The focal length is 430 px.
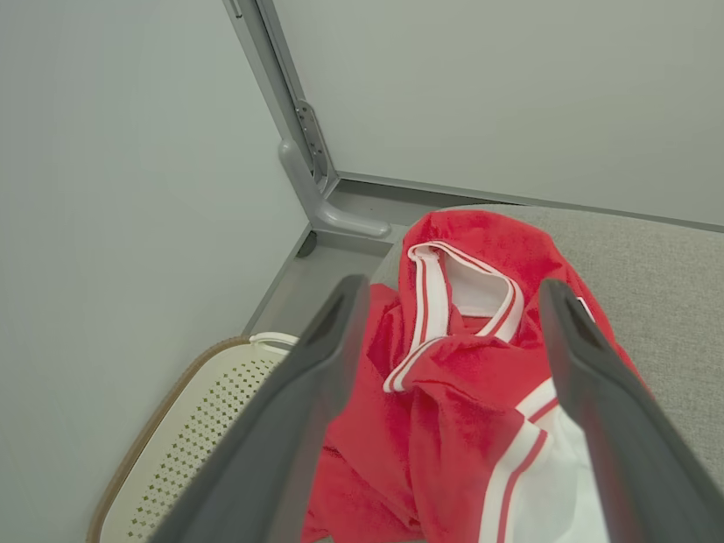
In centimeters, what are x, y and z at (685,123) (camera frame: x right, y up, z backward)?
(45.8, 21.4, -52.9)

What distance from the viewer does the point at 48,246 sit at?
0.439 meters

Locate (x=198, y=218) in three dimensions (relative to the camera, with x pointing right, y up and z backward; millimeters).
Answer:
(-210, 70, -599)

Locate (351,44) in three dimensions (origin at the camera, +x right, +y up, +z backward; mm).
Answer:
(-16, 358, -675)

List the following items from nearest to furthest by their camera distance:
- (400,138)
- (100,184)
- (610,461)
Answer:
(610,461)
(100,184)
(400,138)

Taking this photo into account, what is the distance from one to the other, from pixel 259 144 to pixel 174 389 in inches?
14.36

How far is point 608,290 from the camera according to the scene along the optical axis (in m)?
0.303

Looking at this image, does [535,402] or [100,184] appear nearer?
[535,402]

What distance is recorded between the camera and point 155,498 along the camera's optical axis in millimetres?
554

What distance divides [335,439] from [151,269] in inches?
15.51

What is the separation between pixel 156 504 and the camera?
54.9 centimetres

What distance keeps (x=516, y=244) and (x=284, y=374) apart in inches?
10.04

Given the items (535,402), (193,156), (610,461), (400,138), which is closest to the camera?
(610,461)

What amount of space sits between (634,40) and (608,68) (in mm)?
46

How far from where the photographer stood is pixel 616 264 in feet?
1.049

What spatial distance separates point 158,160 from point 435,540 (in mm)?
493

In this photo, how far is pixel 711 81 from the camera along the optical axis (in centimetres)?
47.8

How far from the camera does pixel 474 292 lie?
0.283 m

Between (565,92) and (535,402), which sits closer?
(535,402)

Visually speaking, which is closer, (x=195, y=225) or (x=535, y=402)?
(x=535, y=402)

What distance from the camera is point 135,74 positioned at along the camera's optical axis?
18.87 inches

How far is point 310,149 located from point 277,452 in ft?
2.766

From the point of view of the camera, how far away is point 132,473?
0.538 m
